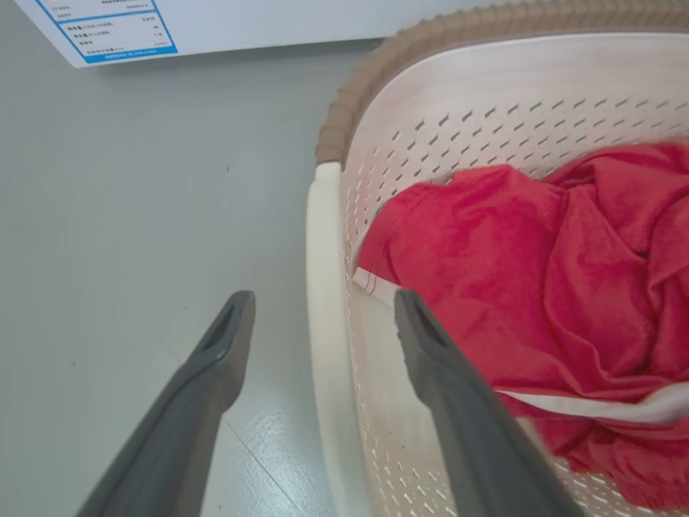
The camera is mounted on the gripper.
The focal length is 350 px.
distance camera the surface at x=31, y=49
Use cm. It's 27.0 cm away.
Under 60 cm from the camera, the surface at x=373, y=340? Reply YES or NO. YES
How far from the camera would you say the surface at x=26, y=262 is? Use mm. 240 mm, roughly.
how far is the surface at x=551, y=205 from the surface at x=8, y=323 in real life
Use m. Straight line: 0.374 m.
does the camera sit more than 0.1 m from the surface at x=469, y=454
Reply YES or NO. NO
